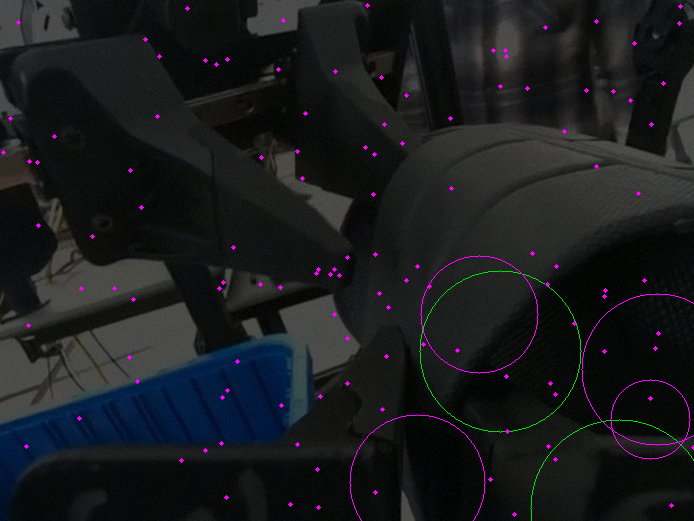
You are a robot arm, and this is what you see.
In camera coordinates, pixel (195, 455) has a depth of 4 centimeters.
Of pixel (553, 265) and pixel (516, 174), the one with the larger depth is pixel (516, 174).
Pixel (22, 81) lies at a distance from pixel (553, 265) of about 12 centimeters.
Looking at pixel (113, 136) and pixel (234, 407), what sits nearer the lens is pixel (113, 136).
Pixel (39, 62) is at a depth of 11 centimeters.
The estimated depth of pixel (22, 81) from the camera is 11 centimeters.
